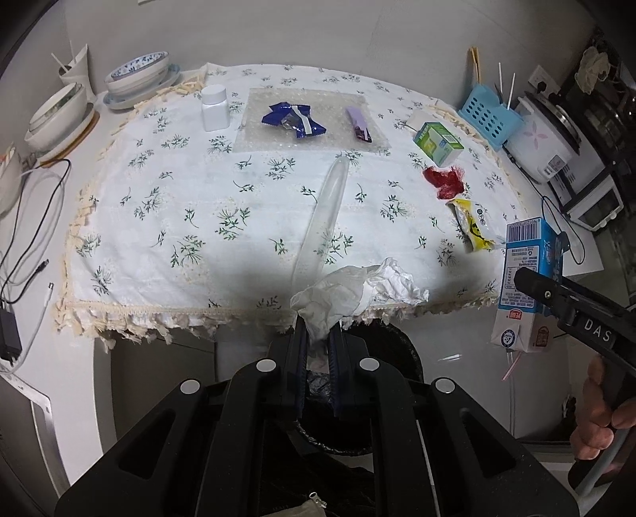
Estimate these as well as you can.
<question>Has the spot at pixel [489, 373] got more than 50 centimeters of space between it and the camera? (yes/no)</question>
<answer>Yes.</answer>
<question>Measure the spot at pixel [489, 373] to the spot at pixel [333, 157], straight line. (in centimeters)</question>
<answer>154.4</answer>
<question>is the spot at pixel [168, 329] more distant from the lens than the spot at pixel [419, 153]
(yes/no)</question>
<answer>No.</answer>
